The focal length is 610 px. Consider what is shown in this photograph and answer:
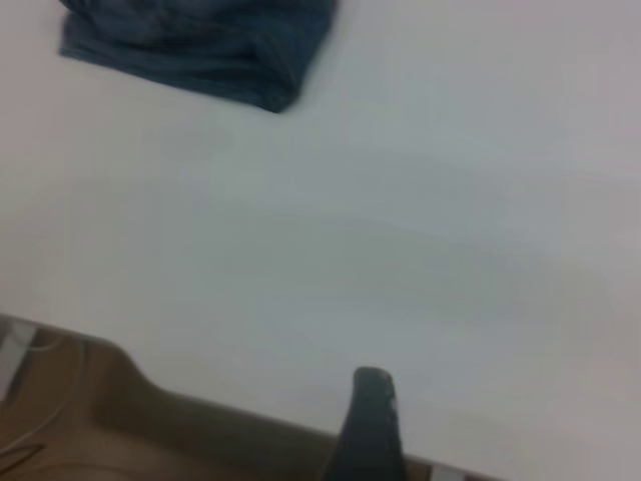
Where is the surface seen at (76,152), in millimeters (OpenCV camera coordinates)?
(-213, -83, 548)

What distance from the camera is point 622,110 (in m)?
0.507

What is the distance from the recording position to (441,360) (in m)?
0.435

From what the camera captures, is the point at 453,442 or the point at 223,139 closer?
the point at 453,442

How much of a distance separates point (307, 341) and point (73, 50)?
0.378 m

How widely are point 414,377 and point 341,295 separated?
0.268ft

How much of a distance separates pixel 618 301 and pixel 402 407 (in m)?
0.173

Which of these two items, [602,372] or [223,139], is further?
[223,139]

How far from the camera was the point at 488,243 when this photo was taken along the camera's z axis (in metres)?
0.470

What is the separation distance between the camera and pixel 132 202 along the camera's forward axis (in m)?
0.520

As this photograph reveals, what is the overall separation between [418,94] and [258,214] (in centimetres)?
17.8

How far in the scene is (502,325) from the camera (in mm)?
442

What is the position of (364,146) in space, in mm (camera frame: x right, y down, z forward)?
(41, -85, 520)

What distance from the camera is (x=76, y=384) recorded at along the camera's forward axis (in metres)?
1.220

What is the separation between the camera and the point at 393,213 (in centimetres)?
48.9

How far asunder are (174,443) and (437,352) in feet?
2.764

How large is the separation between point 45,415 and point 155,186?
872 millimetres

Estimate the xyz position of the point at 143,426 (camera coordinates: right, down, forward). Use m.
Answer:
(-0.327, 0.344, 1.168)

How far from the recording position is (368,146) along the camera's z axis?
0.520m

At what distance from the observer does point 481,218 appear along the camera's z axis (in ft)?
1.572
